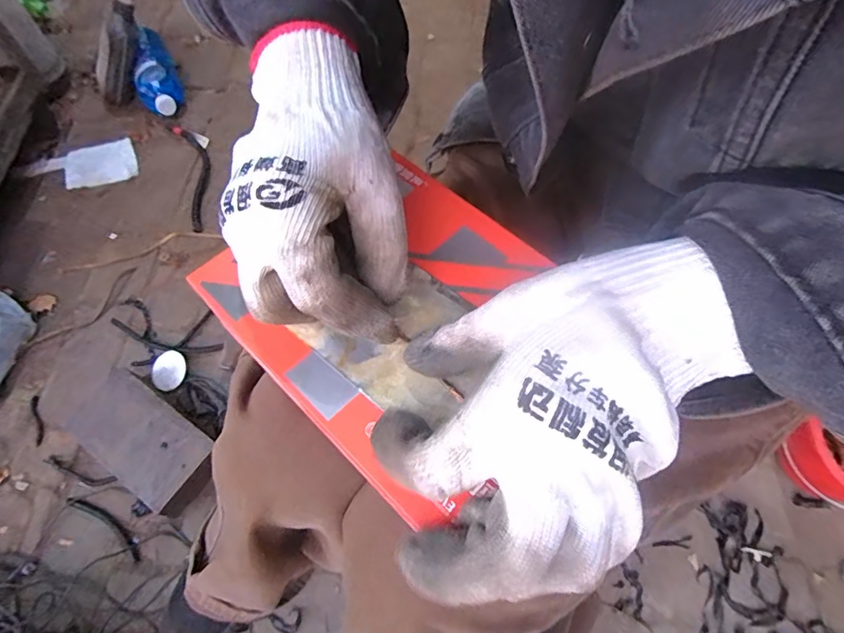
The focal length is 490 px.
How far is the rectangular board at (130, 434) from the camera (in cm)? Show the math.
Edges: (79, 396), (193, 496)
Actual span ≈ 22.7 cm
Span in pixels = √((193 - 79)² + (496 - 396)²) = 152 px
Depth = focal length · actual span / span in pixels = 490 · 22.7 / 152 = 73.2 cm
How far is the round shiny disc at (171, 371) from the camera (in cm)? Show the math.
Edges: (168, 350), (168, 392)
Actual span ≈ 6.9 cm
Span in pixels = 392 - 350 = 42 px
Depth = focal length · actual span / span in pixels = 490 · 6.9 / 42 = 80.5 cm
